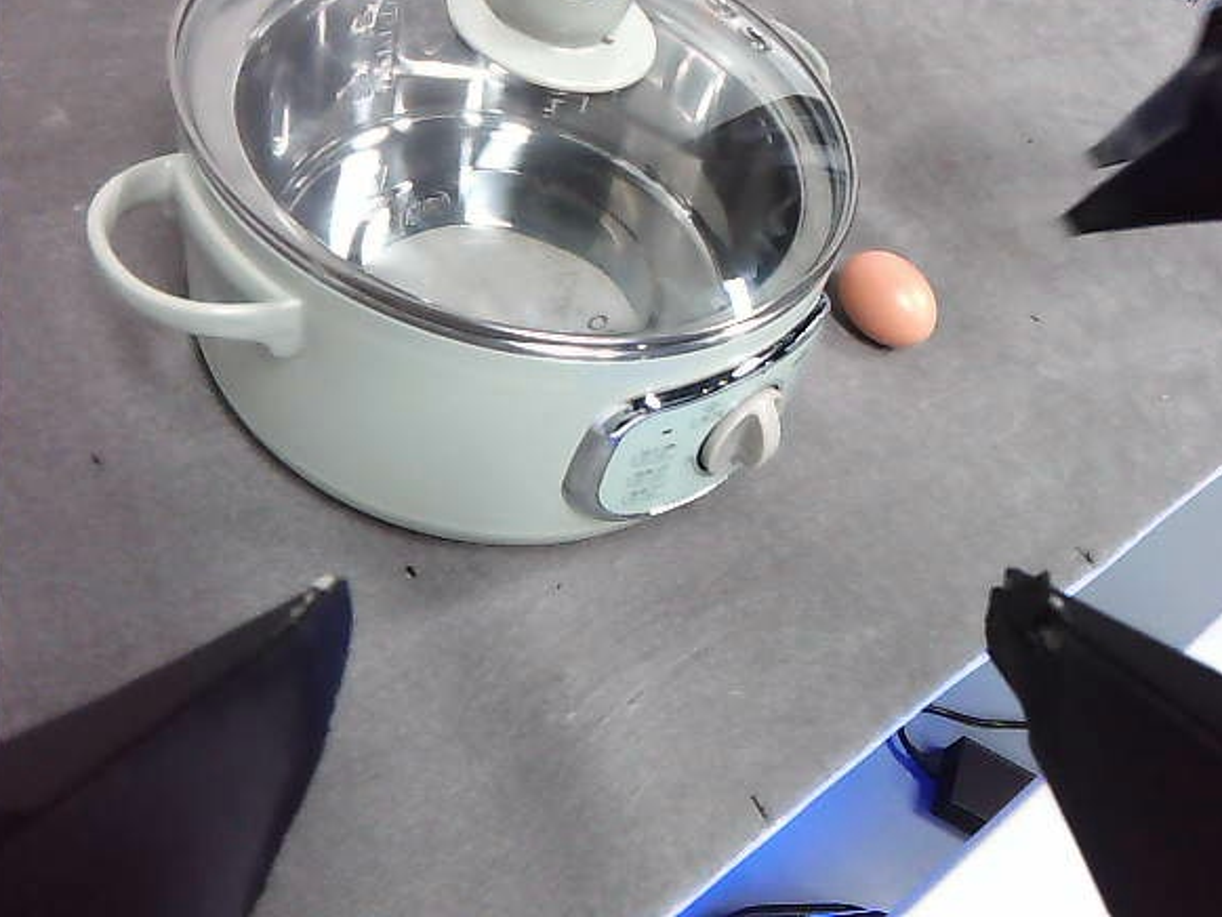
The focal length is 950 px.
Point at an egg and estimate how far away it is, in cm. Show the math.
Location: (888, 295)
Edge pixels: (853, 333), (918, 268)
Size in pixels = √((918 − 853)² + (333 − 268)²) = 92 px
Real size ≈ 4.9 cm
Depth = focal length × real size ÷ size in pixels = 950 × 4.9 ÷ 92 = 50.6 cm
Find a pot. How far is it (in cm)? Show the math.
Location: (411, 402)
Edge pixels: (171, 78), (801, 358)
Size in pixels = √((801 − 171)² + (358 − 78)²) = 689 px
Real size ≈ 21.9 cm
Depth = focal length × real size ÷ size in pixels = 950 × 21.9 ÷ 689 = 30.2 cm
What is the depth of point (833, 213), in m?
0.363
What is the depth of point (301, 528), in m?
0.369
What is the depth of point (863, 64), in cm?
68.6
